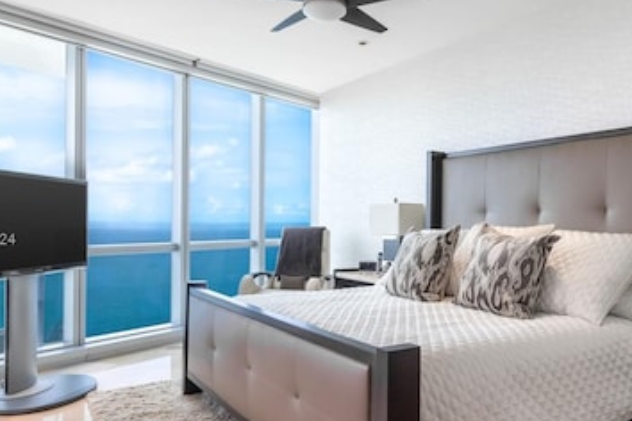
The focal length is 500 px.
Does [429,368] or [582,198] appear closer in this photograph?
[429,368]

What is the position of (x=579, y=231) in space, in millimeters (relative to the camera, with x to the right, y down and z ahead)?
(1572, 127, 2862)

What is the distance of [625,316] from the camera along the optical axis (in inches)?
91.0

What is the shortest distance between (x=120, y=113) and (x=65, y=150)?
64 cm

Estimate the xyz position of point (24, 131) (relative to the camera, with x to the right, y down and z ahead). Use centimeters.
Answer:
(-229, -61, 425)

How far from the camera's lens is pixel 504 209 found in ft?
11.2

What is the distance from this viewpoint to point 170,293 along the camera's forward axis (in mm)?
5003

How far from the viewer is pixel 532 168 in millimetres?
3261

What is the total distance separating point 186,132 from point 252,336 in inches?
118

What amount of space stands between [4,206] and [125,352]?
5.66 feet

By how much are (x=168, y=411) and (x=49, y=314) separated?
7.06ft

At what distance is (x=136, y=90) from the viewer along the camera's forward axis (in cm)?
482

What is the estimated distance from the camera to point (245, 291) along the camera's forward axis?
4.14 meters

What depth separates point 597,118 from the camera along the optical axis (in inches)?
120

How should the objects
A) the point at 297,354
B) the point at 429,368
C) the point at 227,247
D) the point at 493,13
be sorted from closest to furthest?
the point at 429,368
the point at 297,354
the point at 493,13
the point at 227,247

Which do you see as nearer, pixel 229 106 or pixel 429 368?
pixel 429 368

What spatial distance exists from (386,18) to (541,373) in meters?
2.71

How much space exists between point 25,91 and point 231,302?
115 inches

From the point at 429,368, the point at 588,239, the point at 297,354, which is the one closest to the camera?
the point at 429,368

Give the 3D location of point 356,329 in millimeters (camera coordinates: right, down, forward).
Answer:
(172, 496, 2046)

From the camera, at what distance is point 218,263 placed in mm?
5873

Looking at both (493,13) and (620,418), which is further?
(493,13)

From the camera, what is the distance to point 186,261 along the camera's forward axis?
485 centimetres
